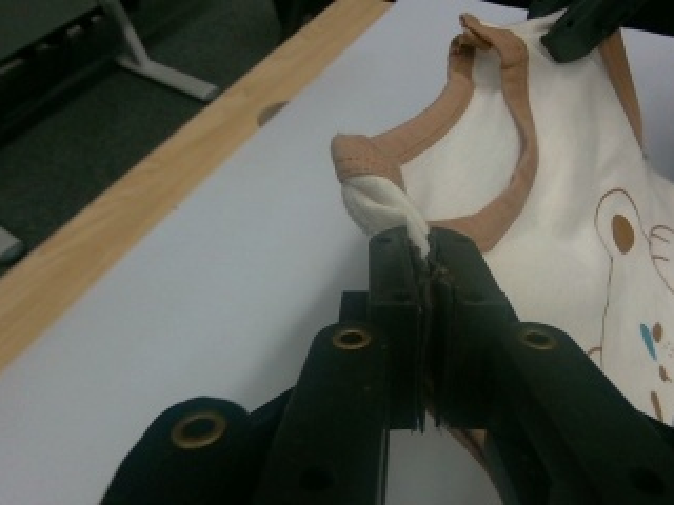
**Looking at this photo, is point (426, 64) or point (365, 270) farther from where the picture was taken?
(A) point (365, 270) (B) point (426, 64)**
B

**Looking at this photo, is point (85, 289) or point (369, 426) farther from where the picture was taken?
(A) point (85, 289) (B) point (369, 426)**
A

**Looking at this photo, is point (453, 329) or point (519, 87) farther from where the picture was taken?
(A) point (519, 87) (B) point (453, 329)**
A

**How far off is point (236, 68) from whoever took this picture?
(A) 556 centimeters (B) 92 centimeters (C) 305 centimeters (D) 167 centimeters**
D

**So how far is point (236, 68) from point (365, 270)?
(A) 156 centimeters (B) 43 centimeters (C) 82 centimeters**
A

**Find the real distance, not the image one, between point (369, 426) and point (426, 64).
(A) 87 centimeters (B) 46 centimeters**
B

